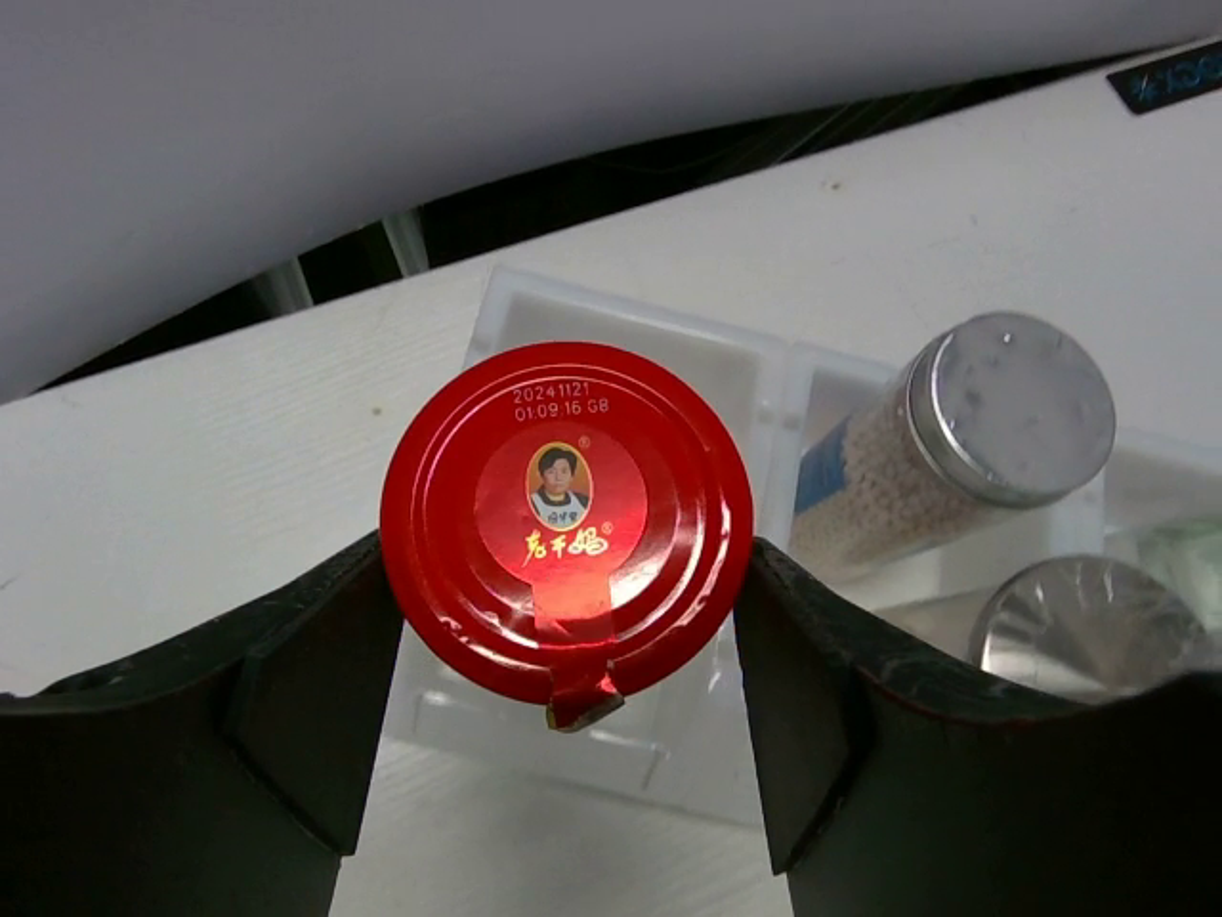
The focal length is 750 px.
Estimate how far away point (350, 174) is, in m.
0.357
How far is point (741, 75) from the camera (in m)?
0.398
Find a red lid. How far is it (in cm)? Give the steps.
Position in the image: (566, 497)
Edges: (437, 653), (696, 393)
Apparent span = sqrt((696 - 437)^2 + (653 - 393)^2) = 367 px
True span ≈ 6.3 cm
Depth = focal length * true span / apparent span = 750 * 6.3 / 367 = 12.9 cm
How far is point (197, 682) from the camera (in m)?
0.073
